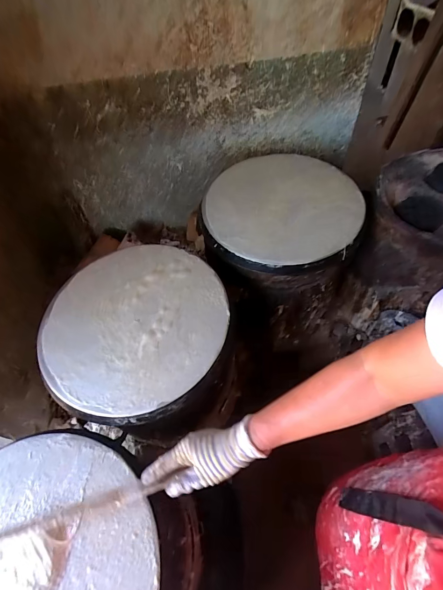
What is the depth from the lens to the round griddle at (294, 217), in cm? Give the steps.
Opposite edges: (201, 208), (366, 208)
Real span across the view ≈ 37.8 cm
Span in pixels = 366 - 201 = 165 px
Focal length ≈ 330 px
Depth = focal length * real span / span in pixels = 330 * 37.8 / 165 = 75.6 cm
